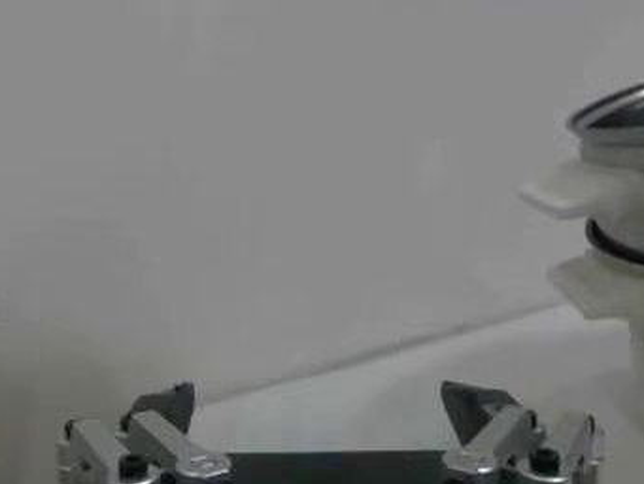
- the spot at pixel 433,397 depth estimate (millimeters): 569
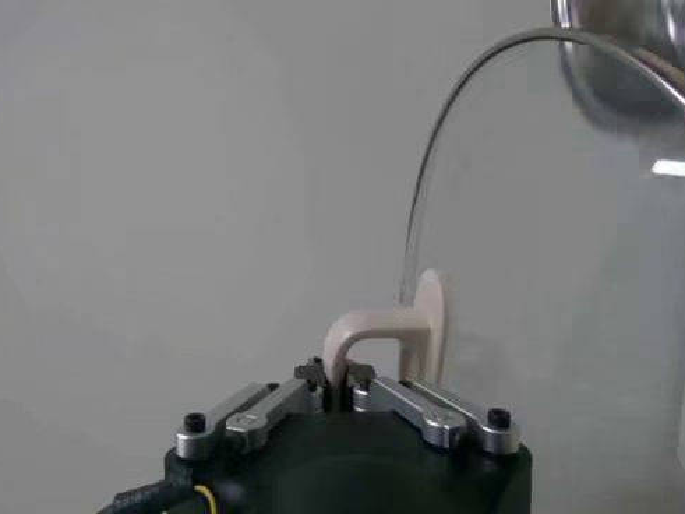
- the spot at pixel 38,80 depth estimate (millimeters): 559
